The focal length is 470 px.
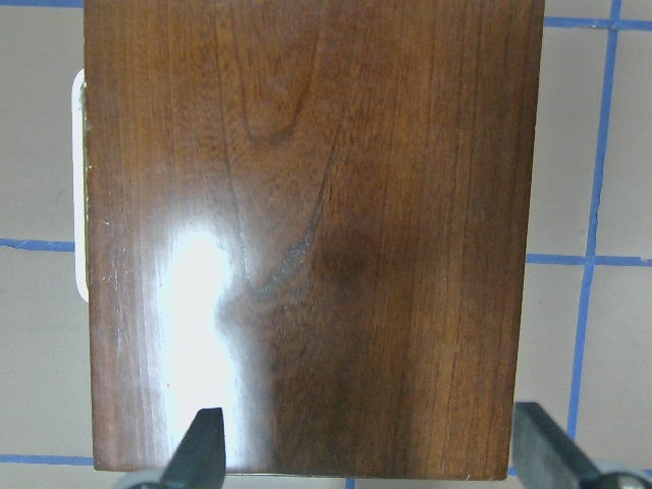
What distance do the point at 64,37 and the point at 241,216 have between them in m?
0.343

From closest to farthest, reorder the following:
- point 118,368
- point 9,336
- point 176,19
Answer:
point 176,19 → point 118,368 → point 9,336

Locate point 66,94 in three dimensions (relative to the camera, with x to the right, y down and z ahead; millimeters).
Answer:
(-263, -153, 472)

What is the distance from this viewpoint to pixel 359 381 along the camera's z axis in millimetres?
287

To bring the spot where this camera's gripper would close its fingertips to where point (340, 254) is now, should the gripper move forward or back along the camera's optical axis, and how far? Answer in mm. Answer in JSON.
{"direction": "forward", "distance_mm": 118}

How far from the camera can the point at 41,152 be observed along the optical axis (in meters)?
0.478

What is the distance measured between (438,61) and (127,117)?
0.178 metres

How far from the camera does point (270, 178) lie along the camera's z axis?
272 mm

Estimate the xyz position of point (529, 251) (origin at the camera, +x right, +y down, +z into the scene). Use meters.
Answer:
(0.212, 0.005, 0.501)

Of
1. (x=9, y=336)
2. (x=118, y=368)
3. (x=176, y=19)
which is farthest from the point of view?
(x=9, y=336)

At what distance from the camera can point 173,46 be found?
26.3cm

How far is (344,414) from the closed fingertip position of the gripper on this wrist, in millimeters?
137

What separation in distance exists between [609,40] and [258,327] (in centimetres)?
46.1

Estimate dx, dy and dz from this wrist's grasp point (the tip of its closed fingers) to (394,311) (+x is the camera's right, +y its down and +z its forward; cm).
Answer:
(2.7, -1.9, 12.2)

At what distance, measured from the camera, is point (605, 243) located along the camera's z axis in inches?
19.74

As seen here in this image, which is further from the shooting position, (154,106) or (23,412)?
(23,412)

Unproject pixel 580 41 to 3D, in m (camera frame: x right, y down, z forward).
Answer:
(0.255, -0.208, 0.477)

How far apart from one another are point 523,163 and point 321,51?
0.433 ft

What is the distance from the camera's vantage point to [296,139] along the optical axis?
0.270 meters

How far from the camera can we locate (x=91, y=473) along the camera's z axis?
517 millimetres

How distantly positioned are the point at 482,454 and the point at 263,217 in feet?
0.657

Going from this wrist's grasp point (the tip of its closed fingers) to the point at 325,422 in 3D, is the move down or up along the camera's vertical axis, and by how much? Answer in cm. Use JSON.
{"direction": "down", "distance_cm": 5.0}

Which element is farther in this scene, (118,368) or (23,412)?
(23,412)

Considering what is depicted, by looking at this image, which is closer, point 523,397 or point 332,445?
point 332,445

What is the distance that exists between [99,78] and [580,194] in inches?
17.98

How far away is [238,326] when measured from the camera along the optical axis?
282mm

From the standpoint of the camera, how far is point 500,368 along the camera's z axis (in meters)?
0.289
